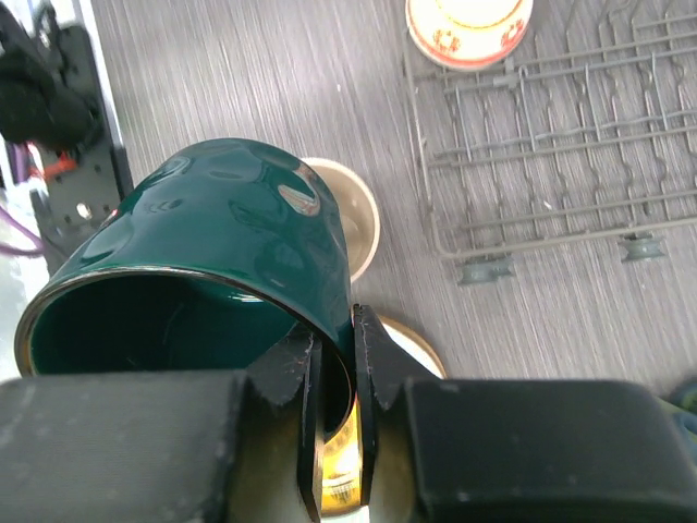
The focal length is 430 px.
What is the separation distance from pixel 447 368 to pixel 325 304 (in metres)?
0.304

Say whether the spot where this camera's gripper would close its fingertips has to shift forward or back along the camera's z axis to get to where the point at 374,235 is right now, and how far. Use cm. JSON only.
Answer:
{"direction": "forward", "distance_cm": 11.8}

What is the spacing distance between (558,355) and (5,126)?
0.487m

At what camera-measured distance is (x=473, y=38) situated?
1.166ft

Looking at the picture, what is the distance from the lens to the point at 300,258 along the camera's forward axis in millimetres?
113

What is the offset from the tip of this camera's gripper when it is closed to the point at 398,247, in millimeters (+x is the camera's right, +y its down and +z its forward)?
(47, -30, 244)

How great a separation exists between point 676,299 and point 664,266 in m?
0.031

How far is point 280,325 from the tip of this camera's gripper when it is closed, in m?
0.035

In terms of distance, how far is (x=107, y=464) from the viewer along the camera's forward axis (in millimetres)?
30

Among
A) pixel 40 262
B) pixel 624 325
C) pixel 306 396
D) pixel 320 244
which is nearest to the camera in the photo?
pixel 306 396

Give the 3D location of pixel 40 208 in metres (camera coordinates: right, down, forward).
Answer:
(-0.299, -0.051, 0.408)

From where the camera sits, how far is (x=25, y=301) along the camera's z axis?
41.3 cm

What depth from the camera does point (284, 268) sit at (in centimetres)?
10.7

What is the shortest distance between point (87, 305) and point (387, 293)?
290mm

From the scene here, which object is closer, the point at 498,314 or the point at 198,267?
the point at 198,267

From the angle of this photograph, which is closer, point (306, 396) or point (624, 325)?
point (306, 396)

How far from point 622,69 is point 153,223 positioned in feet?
1.442

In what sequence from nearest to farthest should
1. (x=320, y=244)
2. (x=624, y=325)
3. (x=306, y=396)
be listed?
(x=306, y=396)
(x=320, y=244)
(x=624, y=325)

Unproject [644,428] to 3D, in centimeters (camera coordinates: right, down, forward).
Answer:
(2.2, 1.3, 3.2)

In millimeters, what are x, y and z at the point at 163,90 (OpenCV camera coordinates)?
(-181, -165, 412)

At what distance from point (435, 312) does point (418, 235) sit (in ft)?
0.234

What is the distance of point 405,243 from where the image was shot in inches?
15.46

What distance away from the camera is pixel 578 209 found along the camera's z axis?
37.9 cm

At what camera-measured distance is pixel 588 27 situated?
387mm

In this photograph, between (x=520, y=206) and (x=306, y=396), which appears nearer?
(x=306, y=396)

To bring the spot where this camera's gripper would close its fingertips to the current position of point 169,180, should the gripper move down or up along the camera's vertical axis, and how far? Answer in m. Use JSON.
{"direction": "up", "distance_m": 0.042}

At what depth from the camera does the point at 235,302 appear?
178 mm
